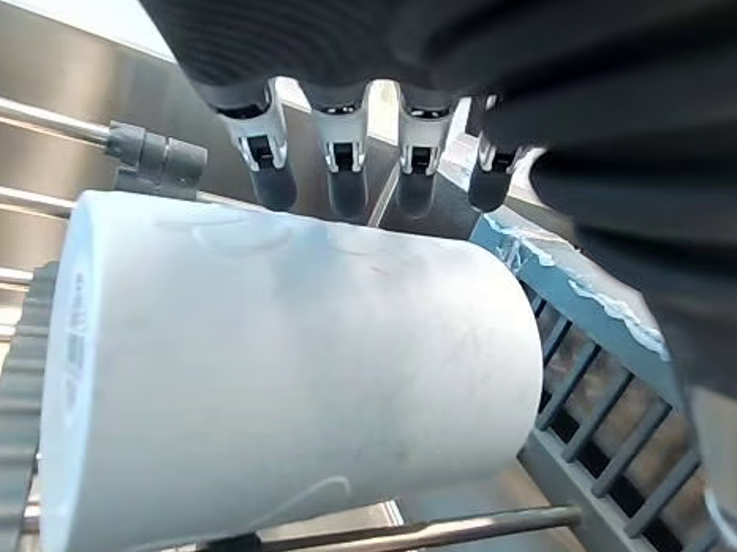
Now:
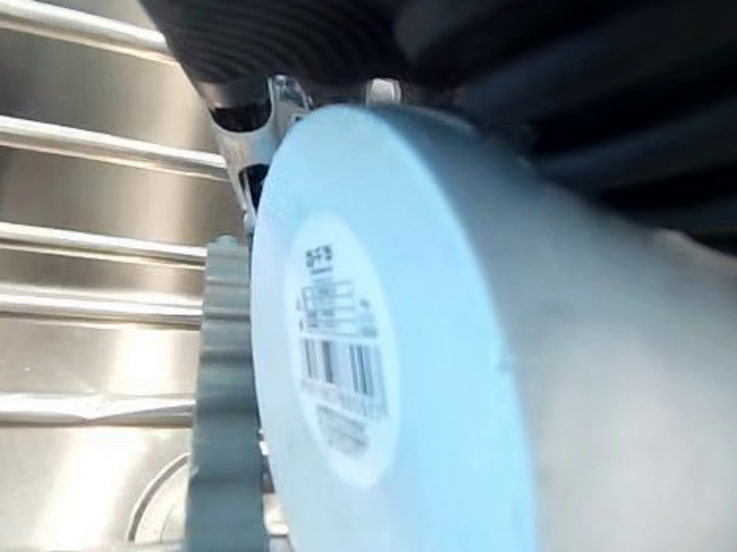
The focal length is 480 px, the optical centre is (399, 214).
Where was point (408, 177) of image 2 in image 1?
[126, 254]
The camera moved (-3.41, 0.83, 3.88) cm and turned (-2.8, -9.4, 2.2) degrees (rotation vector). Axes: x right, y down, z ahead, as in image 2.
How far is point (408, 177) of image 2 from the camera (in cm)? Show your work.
Match in image 1: (126, 254)
Lens distortion: small
With the camera's turn undone = (126, 254) rotated by (2.8, 9.4, -2.2) degrees = (224, 237)
Parallax in x = 224 - 408 = -184 px
Pixels from centre = 224 - 399 = -175 px
Depth = (focal length × move right - pixels from centre × move ahead) / parallax = (480 × (-3.41) - (-175) × 3.88) / (-184) = (-1636.8 - (-679)) / (-184) = -957.8 / (-184) = 5.2 cm
